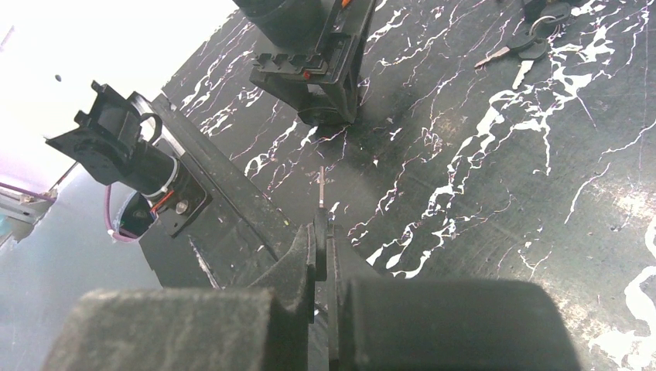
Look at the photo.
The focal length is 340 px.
Distance between the spot at <434, 102> and the spot at <54, 314> please
In centimeters, please. Answer: 56.0
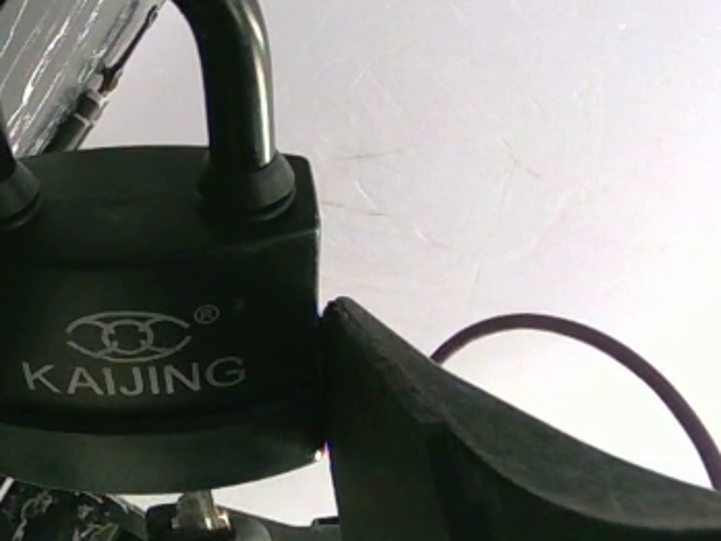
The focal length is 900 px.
Distance between the spot at <699, 38> and the spot at <485, 280> please
In centimeters, please. Answer: 23.7
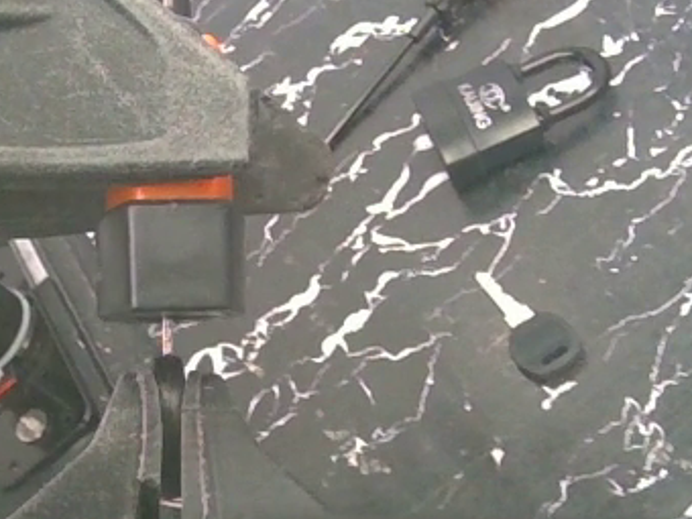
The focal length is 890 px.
Distance between the spot at <638, 446> and the spot at <499, 157> please
In centimeters, please. Answer: 15.1
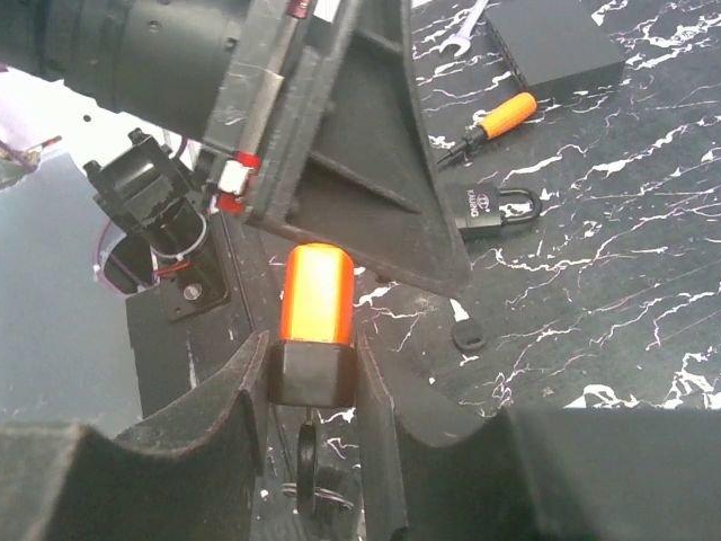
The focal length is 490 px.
Distance between the spot at <452, 77> and the spot at <197, 94> please
In centimeters, please. Answer: 51.2
